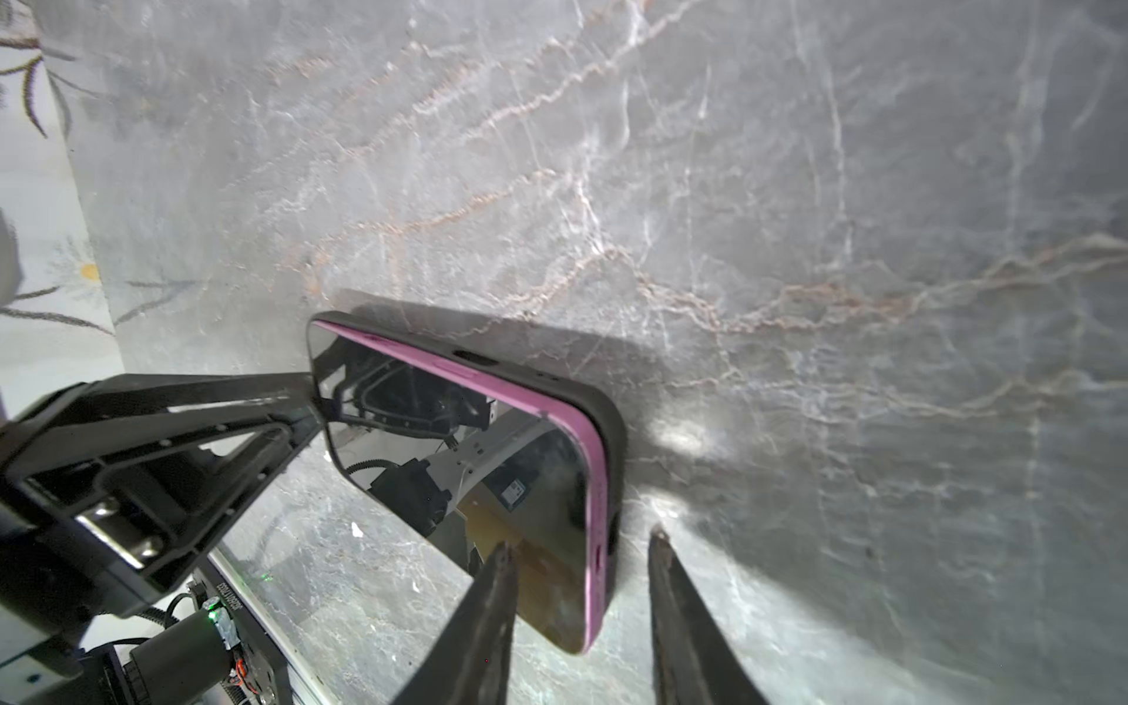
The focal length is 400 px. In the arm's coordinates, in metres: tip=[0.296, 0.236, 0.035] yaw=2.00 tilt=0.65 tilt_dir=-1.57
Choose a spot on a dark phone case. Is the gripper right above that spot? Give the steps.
Dark phone case: at (601, 417)
Where the gripper would land: (593, 544)
Offset right in the picture: about -0.003 m
Offset up in the picture: about 0.029 m
Picture right, in the arm's axes = (cos(yaw), sin(yaw)) = (cos(2.00), sin(2.00)) = (-0.416, 0.909)
Picture up, in the arm's axes = (-sin(yaw), cos(yaw)) = (-0.909, -0.416)
Move = offset right * picture right + offset up * picture up = -0.003 * (-0.416, 0.909) + 0.029 * (-0.909, -0.416) = (-0.025, -0.015) m
Goal = tip + move = (0.296, 0.236) + (-0.025, -0.015) = (0.271, 0.221) m
Length of the move = sqrt((-0.025)^2 + (-0.015)^2) = 0.029 m
Lined up (within 0.02 m)? 0.029 >= 0.02, so no
